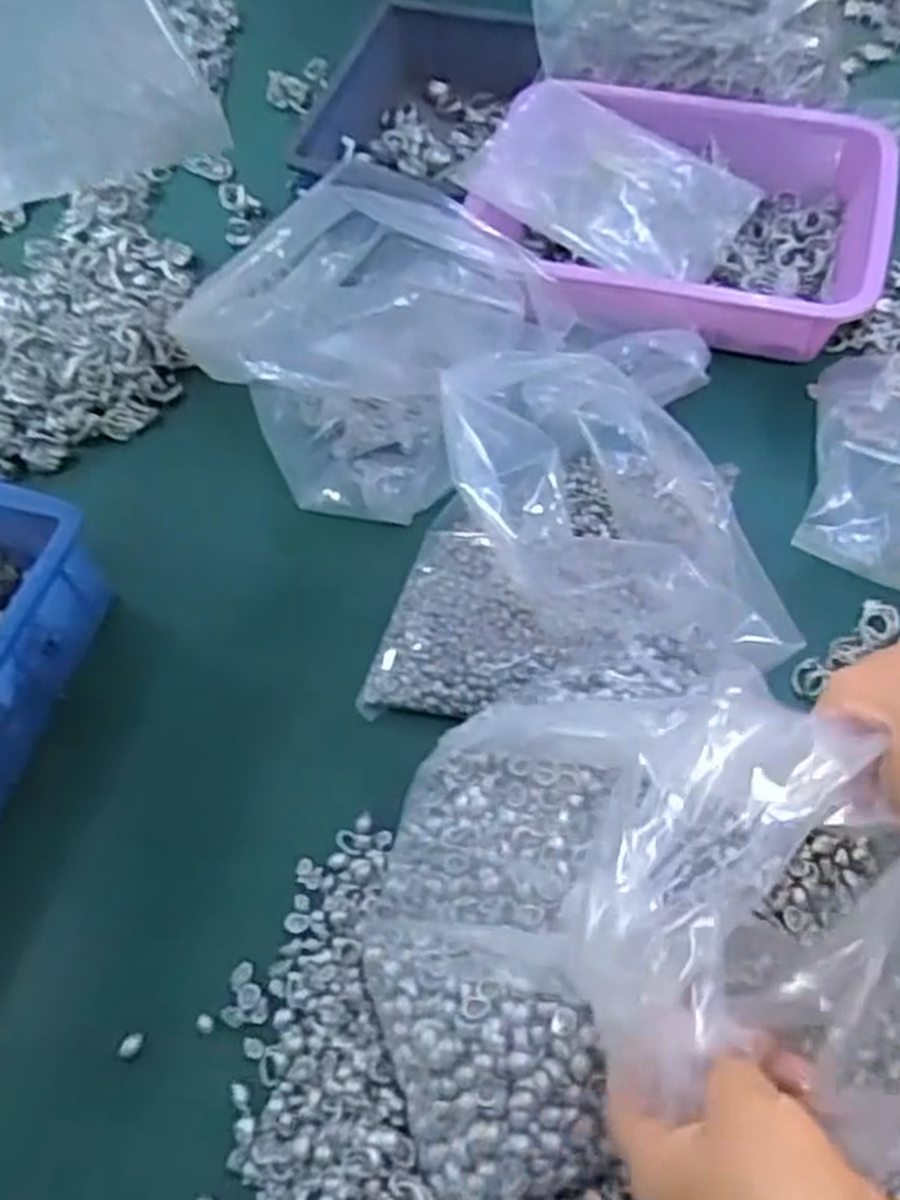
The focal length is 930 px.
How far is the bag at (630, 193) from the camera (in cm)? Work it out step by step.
Edge pixels: (496, 128), (725, 254)
True size ≈ 20.0 cm
Size in pixels = √((725 − 496)² + (254 − 128)²) = 261 px
Depth = focal length × true size ÷ size in pixels = 930 × 20.0 ÷ 261 = 71.3 cm
